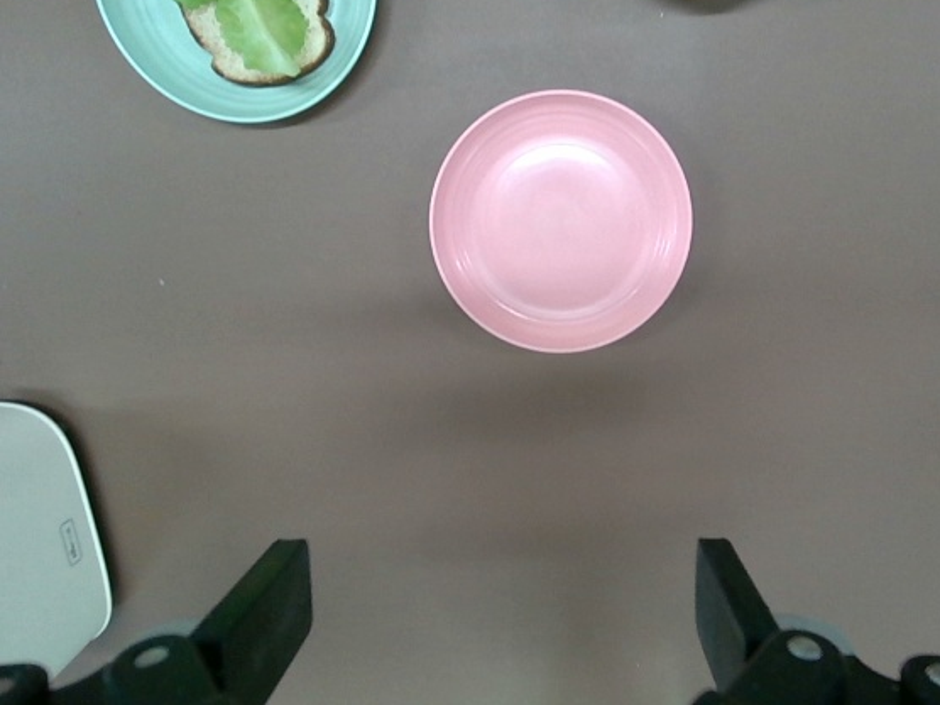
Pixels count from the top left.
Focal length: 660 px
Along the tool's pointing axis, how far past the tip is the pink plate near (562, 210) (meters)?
Roughly 0.360 meters.
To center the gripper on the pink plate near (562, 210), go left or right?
Right.
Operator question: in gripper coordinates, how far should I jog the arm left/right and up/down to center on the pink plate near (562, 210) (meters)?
Right 0.022 meters, then up 0.106 meters.
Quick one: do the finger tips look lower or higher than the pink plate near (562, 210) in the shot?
Lower.
